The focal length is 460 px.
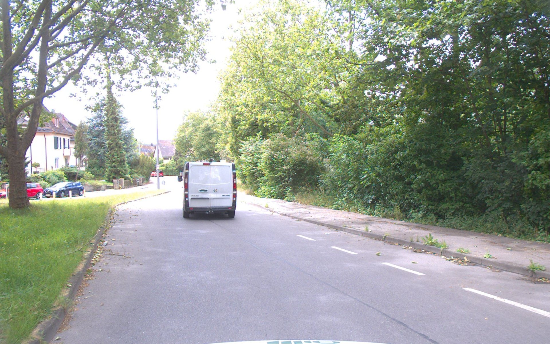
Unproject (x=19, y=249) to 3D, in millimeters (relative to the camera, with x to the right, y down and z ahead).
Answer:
(-4288, 1257, 7635)

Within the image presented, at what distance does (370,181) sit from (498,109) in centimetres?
503

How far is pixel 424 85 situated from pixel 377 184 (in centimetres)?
491

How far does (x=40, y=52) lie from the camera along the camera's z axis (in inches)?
665

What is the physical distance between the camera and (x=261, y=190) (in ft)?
99.8

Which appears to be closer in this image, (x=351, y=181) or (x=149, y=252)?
(x=149, y=252)

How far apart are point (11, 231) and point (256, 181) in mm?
22309

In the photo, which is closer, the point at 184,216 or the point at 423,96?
the point at 423,96

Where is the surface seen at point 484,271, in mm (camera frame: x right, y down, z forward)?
(3305, 1560, 7441)

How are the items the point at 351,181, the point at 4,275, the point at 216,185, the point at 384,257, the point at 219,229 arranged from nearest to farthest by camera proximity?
1. the point at 4,275
2. the point at 384,257
3. the point at 219,229
4. the point at 216,185
5. the point at 351,181

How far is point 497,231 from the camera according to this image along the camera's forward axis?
10.6 meters

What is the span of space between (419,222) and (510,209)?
283cm

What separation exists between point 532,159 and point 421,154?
3.91 m

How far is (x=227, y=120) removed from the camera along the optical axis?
4091 centimetres

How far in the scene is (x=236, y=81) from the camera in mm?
30467

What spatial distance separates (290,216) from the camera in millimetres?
17182

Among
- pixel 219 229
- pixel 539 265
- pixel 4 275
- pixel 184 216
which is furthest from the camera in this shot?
pixel 184 216

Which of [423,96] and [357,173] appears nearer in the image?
[423,96]

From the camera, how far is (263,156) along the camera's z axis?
27276mm

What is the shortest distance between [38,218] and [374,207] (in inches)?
422

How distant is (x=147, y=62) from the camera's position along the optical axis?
1888 centimetres

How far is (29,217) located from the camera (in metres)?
14.3

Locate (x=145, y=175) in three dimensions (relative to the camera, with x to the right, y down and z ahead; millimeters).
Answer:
(-23010, 1033, 79466)
